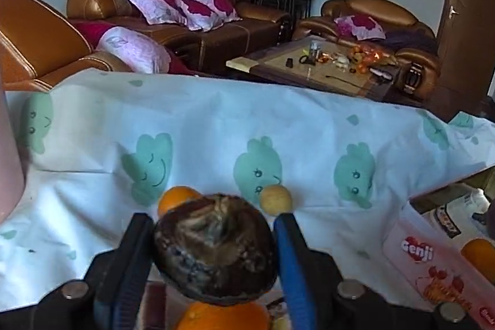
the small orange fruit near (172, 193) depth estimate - 24.0 cm
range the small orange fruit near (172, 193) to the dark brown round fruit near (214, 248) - 14.2 cm
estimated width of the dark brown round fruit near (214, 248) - 3.8 cm
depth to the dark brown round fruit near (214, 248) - 10.1 cm
